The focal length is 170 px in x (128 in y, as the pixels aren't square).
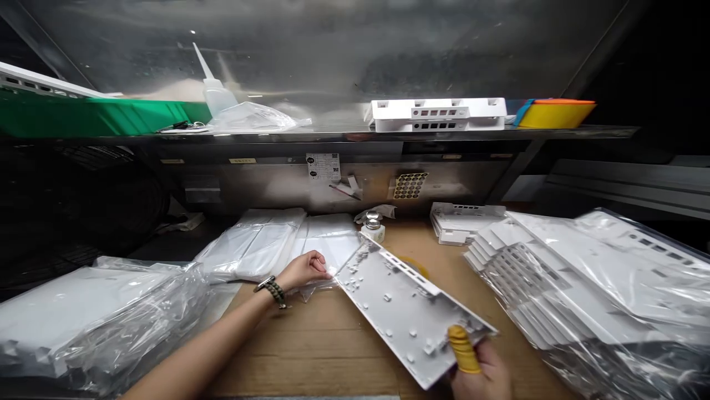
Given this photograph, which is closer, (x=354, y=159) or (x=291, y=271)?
(x=291, y=271)

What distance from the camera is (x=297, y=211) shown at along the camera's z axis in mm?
641

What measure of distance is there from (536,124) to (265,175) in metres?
0.795

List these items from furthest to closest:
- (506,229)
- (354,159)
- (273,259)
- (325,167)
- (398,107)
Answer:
1. (354,159)
2. (325,167)
3. (273,259)
4. (506,229)
5. (398,107)

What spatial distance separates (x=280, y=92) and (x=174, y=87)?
0.252m

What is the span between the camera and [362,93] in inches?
15.76

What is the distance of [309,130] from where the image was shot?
431mm

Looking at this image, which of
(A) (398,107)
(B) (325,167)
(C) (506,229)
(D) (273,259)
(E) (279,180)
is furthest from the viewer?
(E) (279,180)

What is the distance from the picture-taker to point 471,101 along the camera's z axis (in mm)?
292

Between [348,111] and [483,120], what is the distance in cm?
28.7

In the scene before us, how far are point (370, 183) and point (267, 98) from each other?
0.396 m

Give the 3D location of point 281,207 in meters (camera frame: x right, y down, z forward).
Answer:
(-0.270, 0.029, 0.663)

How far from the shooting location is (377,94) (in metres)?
0.400

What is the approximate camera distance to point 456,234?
0.496m

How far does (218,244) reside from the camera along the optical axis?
46.5 cm

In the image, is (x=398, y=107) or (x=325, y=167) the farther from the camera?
(x=325, y=167)

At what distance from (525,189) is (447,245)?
47.4 centimetres

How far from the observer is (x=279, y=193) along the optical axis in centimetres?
66.9

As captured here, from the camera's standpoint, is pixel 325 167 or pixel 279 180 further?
pixel 279 180

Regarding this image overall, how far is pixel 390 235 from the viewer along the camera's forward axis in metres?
0.558

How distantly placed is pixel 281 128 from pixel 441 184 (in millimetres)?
511

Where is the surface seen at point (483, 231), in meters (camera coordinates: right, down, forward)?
(0.291, 0.089, 0.384)

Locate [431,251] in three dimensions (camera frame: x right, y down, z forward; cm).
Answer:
(22.4, 18.9, 49.2)
